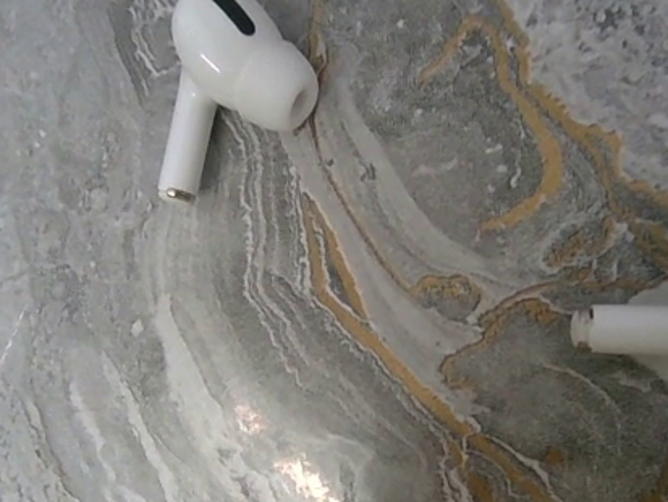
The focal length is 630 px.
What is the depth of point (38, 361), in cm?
11.9
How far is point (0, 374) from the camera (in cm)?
12.3
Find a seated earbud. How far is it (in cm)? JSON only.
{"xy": [238, 62], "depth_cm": 8.9}
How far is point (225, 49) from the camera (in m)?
0.088
